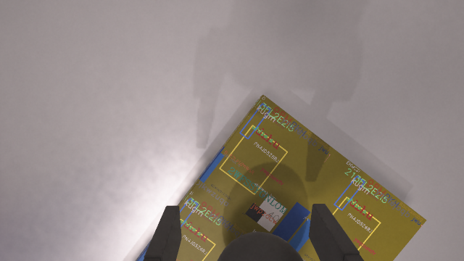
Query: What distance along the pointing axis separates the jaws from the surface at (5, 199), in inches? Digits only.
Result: 2.0
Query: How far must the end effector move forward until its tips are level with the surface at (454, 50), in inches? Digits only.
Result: 2.7
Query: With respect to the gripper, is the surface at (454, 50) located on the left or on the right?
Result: right
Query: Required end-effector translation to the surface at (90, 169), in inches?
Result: left: 4.6, up: 0.2 and forward: 2.2
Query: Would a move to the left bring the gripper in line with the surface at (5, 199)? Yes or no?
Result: Yes
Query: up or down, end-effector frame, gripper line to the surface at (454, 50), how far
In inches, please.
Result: up: 3.7
